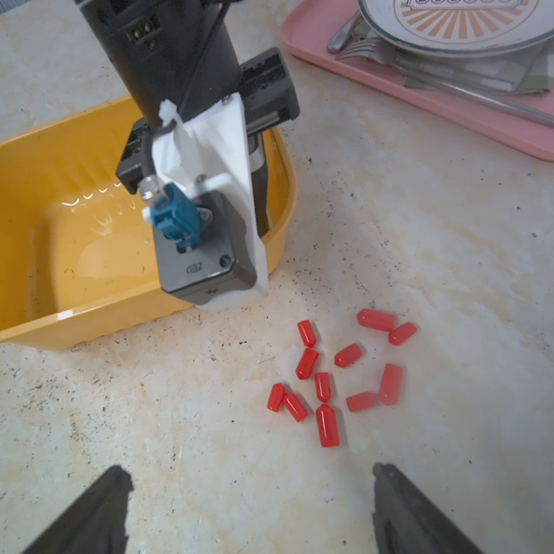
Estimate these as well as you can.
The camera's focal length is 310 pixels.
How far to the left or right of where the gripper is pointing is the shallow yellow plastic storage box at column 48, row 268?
Lining my fingers up with the shallow yellow plastic storage box at column 48, row 268 takes a sideways move of 7.2 inches to the left.
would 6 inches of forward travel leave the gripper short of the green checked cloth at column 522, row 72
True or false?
True
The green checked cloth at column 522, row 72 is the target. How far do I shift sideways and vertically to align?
To point right at the green checked cloth at column 522, row 72, I need to shift 8.6 inches to the right and 4.9 inches up.
